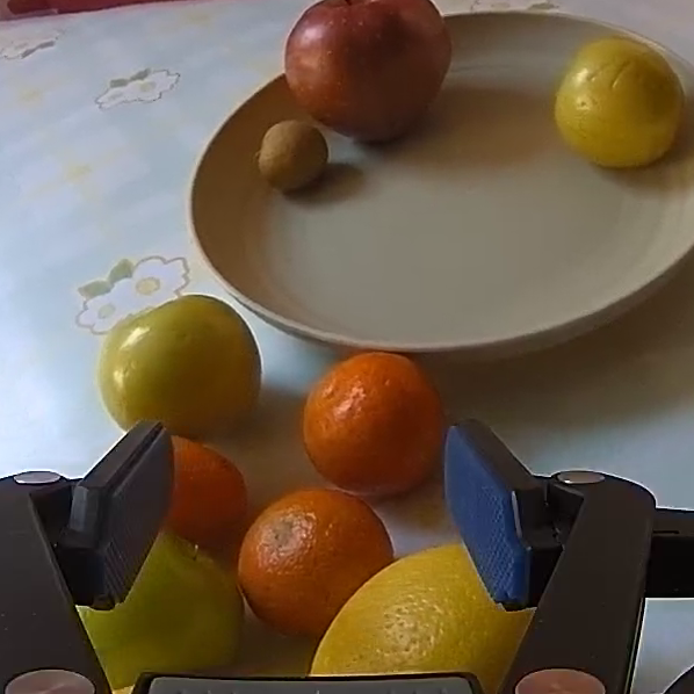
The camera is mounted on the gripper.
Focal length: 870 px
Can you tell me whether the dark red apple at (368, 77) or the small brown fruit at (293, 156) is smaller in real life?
the small brown fruit
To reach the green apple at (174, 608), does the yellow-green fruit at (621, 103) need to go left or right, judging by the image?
left
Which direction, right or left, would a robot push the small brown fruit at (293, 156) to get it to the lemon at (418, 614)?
right
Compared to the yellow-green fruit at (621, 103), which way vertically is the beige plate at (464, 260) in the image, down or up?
down
